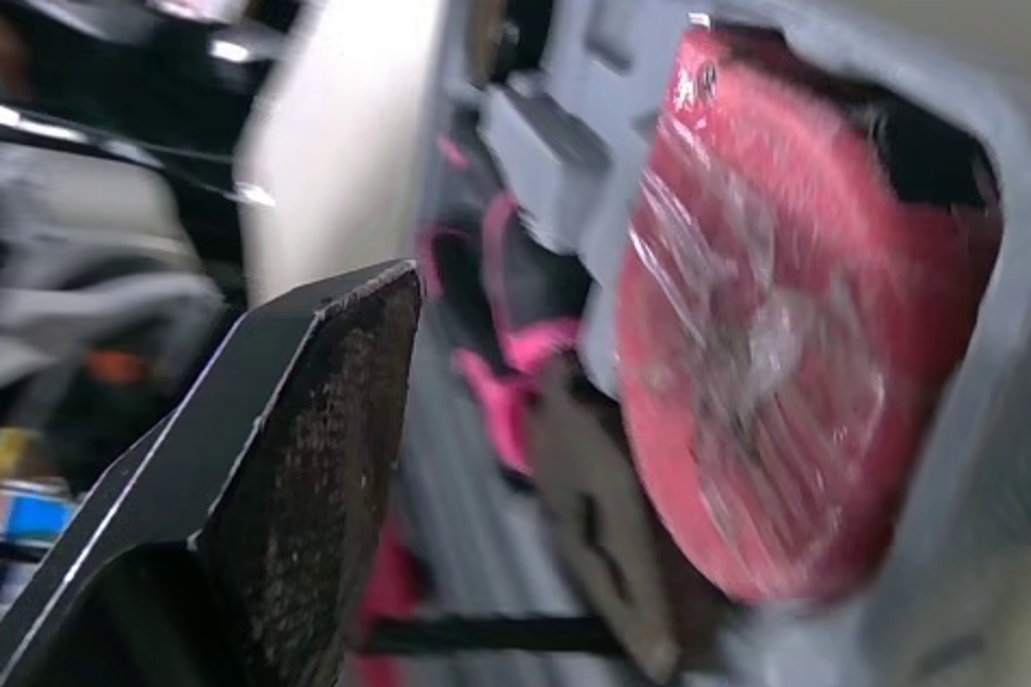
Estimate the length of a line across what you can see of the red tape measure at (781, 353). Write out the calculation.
Physical size ≈ 5.3 cm
Edges: (719, 586), (847, 113)
Size in pixels = √((847 − 719)² + (586 − 113)²) = 490 px
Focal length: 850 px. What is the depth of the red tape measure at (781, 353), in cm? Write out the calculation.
Depth = focal length × physical size ÷ size in pixels = 850 × 5.3 ÷ 490 = 9.2 cm
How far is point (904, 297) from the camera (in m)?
0.073
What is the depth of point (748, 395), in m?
0.092
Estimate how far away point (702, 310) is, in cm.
10.2
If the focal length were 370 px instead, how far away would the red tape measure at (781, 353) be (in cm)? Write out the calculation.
Depth = focal length × physical size ÷ size in pixels = 370 × 5.3 ÷ 490 = 4.0 cm
